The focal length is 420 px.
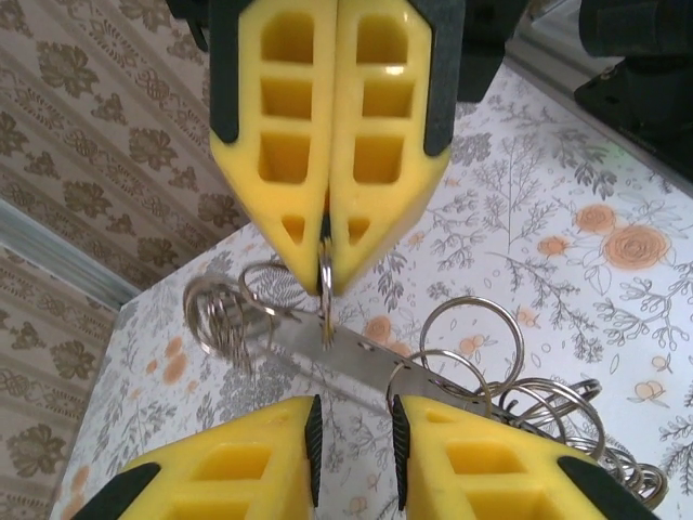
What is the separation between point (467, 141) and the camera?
1.589ft

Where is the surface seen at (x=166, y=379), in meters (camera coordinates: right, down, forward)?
(-0.228, 0.147, 0.519)

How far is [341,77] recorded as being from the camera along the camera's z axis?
0.09 m

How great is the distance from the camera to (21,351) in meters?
0.58

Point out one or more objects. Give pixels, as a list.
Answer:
- flat metal bar (363, 351)

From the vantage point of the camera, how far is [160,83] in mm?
558

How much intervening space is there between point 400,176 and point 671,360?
255 mm

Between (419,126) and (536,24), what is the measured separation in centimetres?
59.6

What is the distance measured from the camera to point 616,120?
372 mm

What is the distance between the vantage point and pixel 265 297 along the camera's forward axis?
509 millimetres

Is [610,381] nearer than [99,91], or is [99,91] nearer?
[610,381]

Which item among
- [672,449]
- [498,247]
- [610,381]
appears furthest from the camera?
[498,247]

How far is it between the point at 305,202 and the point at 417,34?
0.04 meters

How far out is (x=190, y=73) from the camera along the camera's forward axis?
1.824 ft

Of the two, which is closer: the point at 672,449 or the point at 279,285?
the point at 672,449

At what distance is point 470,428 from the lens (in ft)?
0.24

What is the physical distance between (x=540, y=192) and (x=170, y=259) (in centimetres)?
62.2

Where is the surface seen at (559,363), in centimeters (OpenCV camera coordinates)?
(14.1, 6.9, 28.3)
